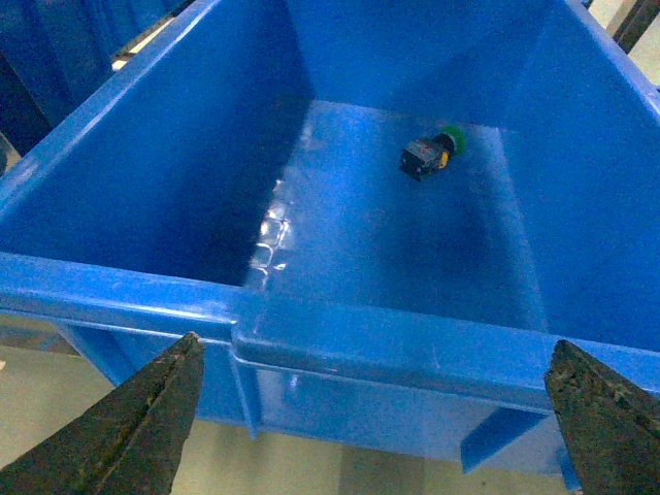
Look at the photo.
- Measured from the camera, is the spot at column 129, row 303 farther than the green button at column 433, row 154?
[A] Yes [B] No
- B
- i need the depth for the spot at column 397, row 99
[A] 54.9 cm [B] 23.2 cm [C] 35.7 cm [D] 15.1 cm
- A
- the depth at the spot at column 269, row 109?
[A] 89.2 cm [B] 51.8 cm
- B
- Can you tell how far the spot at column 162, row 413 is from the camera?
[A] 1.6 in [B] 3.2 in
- B
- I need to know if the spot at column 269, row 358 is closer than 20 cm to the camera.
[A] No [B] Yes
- B
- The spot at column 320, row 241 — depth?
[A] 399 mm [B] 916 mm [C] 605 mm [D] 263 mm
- A
